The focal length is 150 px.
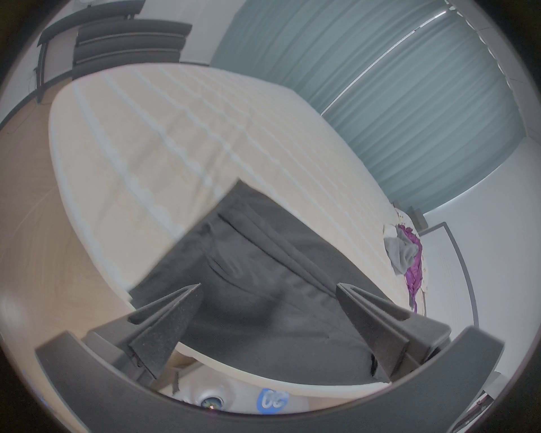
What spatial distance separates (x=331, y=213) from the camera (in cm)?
33.4

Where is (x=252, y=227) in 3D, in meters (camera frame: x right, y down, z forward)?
(-0.022, 0.014, 0.188)

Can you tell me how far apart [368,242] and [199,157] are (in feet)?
1.60

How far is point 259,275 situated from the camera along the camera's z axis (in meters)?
0.16

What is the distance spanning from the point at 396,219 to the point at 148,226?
147.7 centimetres

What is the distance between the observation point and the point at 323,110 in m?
1.25

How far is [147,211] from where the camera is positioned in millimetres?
127

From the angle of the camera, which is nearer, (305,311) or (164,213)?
(164,213)

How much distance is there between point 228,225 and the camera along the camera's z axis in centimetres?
17.2

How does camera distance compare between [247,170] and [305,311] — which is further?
[247,170]

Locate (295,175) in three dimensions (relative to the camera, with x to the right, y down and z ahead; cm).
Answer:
(5.8, -9.0, 31.6)

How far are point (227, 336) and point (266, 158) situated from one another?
0.29 meters

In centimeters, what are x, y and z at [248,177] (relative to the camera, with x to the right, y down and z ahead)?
(-3.4, -6.2, 23.0)

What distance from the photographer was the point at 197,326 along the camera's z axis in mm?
103

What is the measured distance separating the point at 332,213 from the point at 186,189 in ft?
1.01

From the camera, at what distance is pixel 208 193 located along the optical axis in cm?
17.9

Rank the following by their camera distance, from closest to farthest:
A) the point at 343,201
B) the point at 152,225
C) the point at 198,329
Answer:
the point at 198,329, the point at 152,225, the point at 343,201

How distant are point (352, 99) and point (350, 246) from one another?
1.51 meters

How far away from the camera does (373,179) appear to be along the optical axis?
1.09 m

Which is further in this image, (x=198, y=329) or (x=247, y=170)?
(x=247, y=170)

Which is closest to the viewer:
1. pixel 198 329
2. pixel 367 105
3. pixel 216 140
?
pixel 198 329

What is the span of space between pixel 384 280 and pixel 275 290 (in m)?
0.43

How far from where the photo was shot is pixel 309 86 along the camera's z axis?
1147mm
